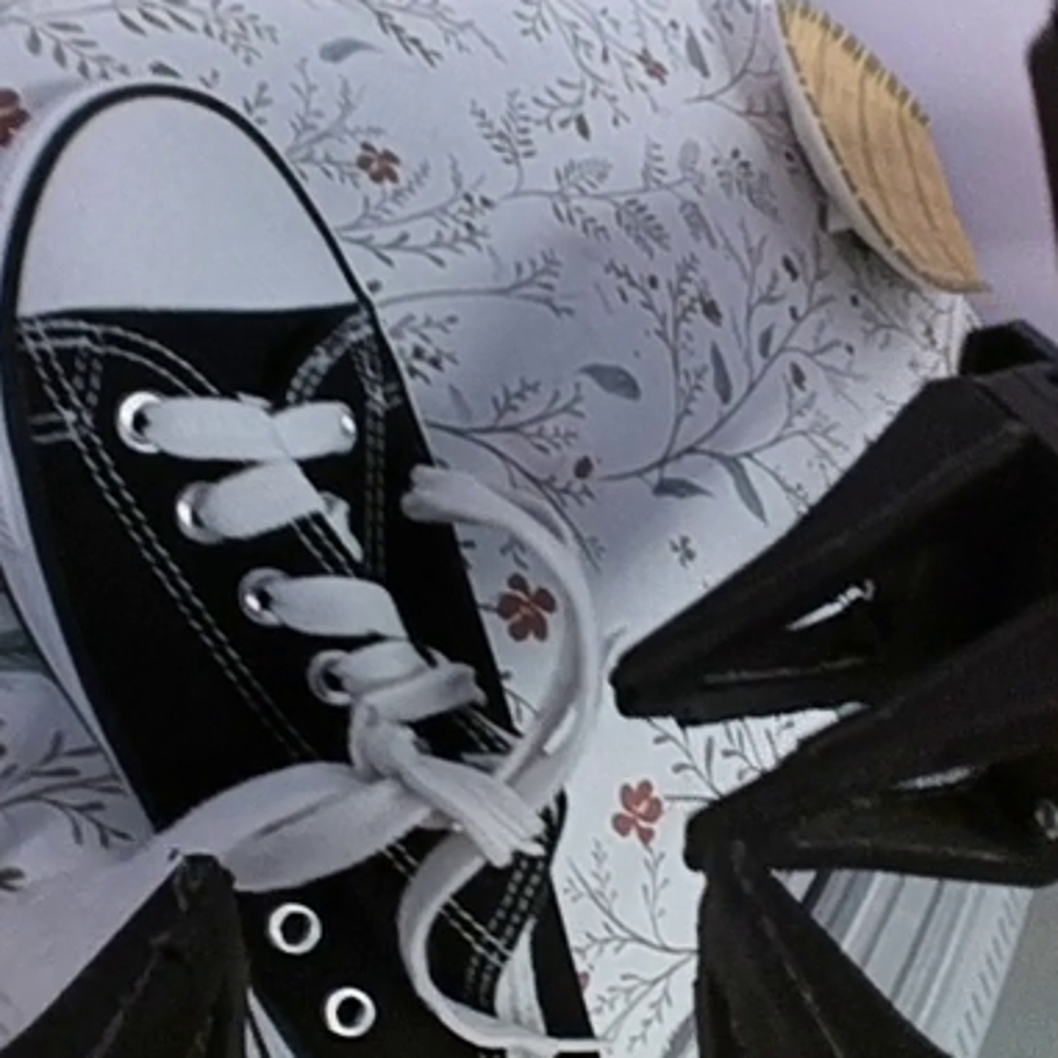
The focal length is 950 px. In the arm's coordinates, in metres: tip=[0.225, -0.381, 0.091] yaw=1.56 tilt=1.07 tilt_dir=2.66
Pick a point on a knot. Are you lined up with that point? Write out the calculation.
Knot: at (465, 795)
Going straight down, the gripper lands at: (295, 885)
Offset right in the picture ≈ 0.018 m
Offset up in the picture ≈ 0.013 m
Picture right, in the arm's axes = (cos(yaw), sin(yaw)) = (cos(1.56), sin(1.56)) = (0.011, 1.000)
Picture up, in the arm's axes = (-sin(yaw), cos(yaw)) = (-1.000, 0.011)
Move = offset right · picture right + offset up · picture up = 0.018 · (0.011, 1.000) + 0.013 · (-1.000, 0.011) = (-0.013, 0.018) m
Goal = tip + move = (0.225, -0.381) + (-0.013, 0.018) = (0.212, -0.363) m
Distance to move = √((-0.013)² + 0.018²) = 0.022 m
Lined up (within 0.02 m)? 0.022 ≥ 0.02, so no
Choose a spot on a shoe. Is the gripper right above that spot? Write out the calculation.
Shoe: at (217, 517)
Going straight down, the gripper lands at: (295, 885)
Offset right in the picture ≈ -0.014 m
Offset up in the picture ≈ 0.054 m
Picture right, in the arm's axes = (cos(yaw), sin(yaw)) = (cos(1.56), sin(1.56)) = (0.011, 1.000)
Picture up, in the arm's axes = (-sin(yaw), cos(yaw)) = (-1.000, 0.011)
Move = offset right · picture right + offset up · picture up = -0.014 · (0.011, 1.000) + 0.054 · (-1.000, 0.011) = (-0.054, -0.013) m
Goal = tip + move = (0.225, -0.381) + (-0.054, -0.013) = (0.171, -0.394) m
Distance to move = √((-0.054)² + (-0.013)²) = 0.056 m
Lined up (within 0.02 m)? 0.056 ≥ 0.02, so no
